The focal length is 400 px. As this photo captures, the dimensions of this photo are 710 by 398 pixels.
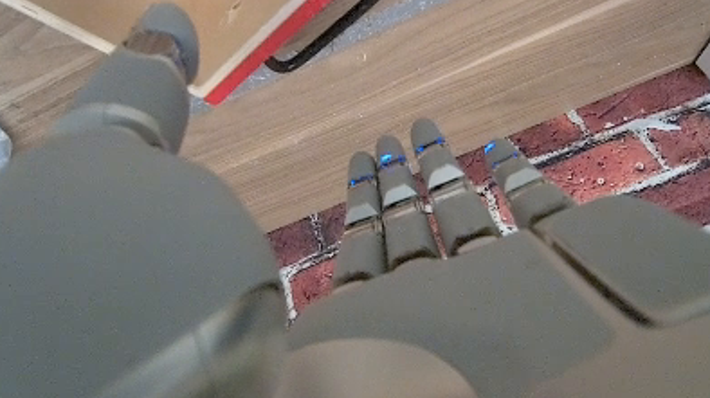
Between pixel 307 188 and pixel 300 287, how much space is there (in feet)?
0.420

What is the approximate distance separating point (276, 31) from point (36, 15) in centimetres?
9.6

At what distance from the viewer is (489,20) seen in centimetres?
34.8

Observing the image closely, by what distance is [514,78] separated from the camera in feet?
1.410

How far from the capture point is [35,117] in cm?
30.3

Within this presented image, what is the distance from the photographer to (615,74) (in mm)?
479

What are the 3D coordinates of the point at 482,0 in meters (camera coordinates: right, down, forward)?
(0.107, -0.153, 0.326)

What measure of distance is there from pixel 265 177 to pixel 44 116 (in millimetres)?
211

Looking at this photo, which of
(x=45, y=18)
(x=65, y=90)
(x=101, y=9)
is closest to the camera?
(x=45, y=18)

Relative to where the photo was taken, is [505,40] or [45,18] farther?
[505,40]

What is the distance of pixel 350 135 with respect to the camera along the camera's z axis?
17.23 inches

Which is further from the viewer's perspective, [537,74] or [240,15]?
[537,74]

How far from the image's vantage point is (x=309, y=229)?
0.570 metres

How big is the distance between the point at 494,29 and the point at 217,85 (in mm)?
265

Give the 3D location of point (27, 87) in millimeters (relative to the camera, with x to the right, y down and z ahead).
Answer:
(-234, -74, 281)

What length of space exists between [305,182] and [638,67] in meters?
0.426

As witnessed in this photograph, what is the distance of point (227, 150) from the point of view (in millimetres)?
402

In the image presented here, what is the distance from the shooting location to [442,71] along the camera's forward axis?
15.28 inches

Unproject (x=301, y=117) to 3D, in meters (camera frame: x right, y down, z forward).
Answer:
(-0.052, -0.074, 0.390)

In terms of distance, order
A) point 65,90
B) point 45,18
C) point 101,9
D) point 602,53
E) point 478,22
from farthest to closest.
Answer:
point 602,53, point 478,22, point 65,90, point 101,9, point 45,18

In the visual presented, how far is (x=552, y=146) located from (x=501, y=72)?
0.152 metres

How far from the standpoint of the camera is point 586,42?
410 millimetres

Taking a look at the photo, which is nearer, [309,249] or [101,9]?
[101,9]
